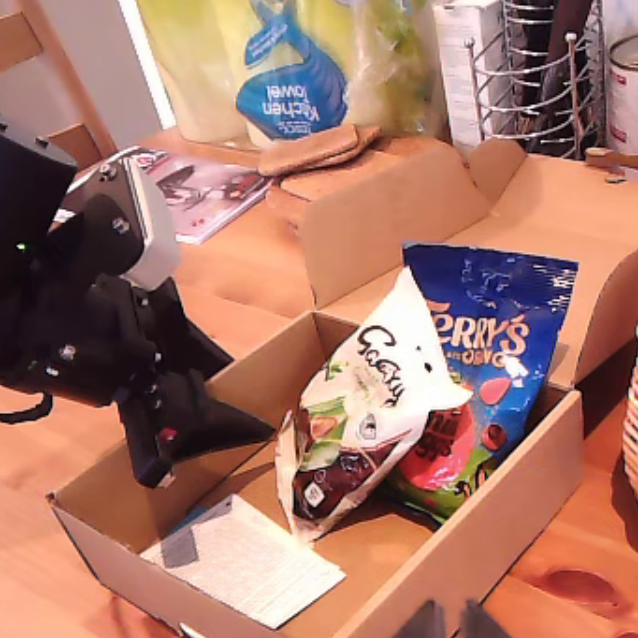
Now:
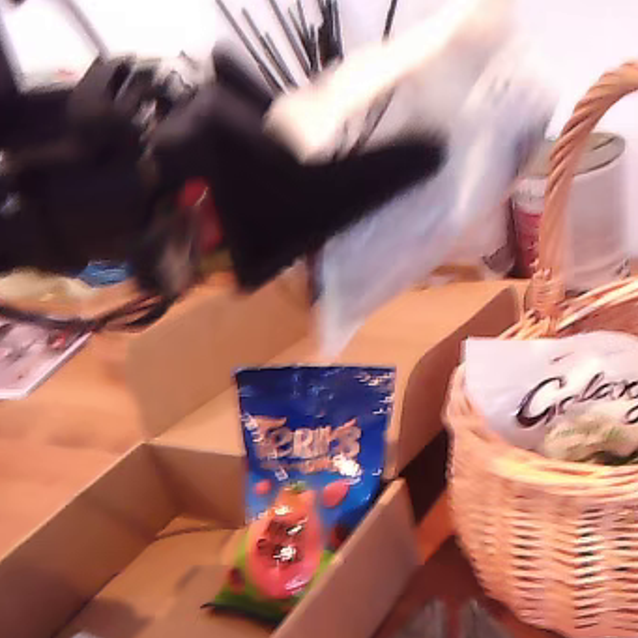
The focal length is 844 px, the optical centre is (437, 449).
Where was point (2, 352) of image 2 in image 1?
[183, 195]
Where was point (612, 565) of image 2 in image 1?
out of view
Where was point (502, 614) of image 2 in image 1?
out of view
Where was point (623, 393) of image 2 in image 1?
out of view
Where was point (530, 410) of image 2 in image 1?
out of view
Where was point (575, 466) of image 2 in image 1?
out of view
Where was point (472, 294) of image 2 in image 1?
out of view
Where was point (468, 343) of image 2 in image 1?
out of view
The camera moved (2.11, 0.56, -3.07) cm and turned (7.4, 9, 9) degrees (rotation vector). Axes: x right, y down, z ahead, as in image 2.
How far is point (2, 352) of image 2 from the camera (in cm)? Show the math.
Same point in image 1: (183, 195)
Lens distortion: small
Corrected for the turn = (183, 195) rotated by (-7.4, -9, -9) degrees = (9, 352)
Shift in x = 9 - 2 = 7 px, too small to triangulate
Depth by eye ≈ 88.0 cm
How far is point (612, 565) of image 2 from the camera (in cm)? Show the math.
Same point in image 1: out of view, so can't triangulate
Depth by eye ≈ 39.8 cm
